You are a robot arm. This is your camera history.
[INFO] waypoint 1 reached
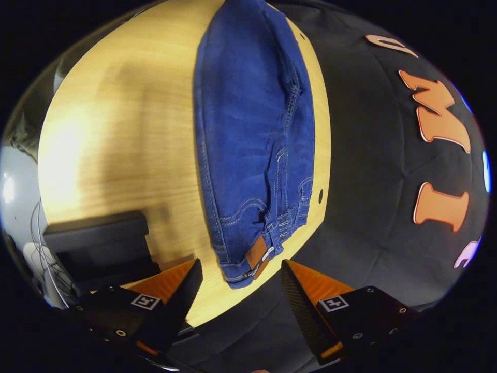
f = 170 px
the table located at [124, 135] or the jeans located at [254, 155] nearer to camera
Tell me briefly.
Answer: The nearer one is the table.
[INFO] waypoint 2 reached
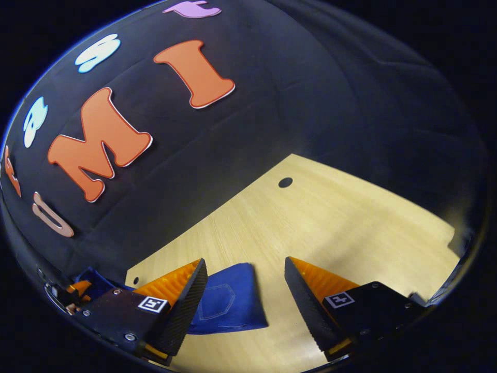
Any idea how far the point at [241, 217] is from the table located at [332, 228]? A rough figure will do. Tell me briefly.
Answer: Close to 32 cm.
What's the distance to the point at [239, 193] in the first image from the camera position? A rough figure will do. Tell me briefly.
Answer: Looks like 17 cm.
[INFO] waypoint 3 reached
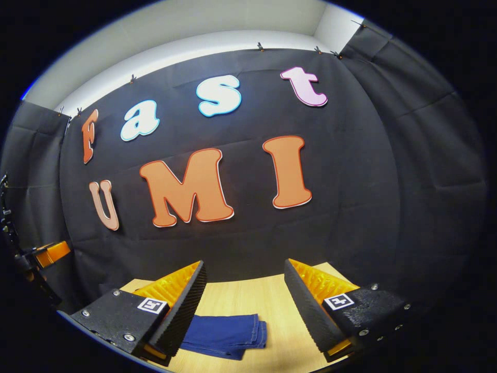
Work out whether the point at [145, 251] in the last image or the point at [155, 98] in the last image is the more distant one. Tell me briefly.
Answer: The point at [145, 251] in the last image, by depth.
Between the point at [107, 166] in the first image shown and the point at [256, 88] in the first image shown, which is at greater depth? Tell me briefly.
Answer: The farther one is the point at [256, 88] in the first image shown.
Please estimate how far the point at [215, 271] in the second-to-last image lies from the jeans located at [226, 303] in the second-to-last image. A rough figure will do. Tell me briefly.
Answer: 15 cm
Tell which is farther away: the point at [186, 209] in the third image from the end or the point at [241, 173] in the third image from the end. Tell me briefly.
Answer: The point at [241, 173] in the third image from the end is farther.
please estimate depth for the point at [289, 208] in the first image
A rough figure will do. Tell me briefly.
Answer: Roughly 27 cm from the viewpoint.
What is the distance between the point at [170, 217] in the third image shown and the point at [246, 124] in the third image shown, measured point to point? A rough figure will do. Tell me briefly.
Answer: Looks like 40 cm.
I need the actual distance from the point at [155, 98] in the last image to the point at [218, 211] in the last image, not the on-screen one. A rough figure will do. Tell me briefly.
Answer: Close to 48 cm.
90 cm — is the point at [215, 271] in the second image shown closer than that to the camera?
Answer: yes
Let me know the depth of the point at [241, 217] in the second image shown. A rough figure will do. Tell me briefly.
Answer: 58 cm.
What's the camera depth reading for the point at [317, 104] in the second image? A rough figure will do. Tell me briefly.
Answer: 56 cm or so.
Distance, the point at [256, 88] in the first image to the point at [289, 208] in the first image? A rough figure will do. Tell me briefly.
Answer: Roughly 21 cm in a straight line.
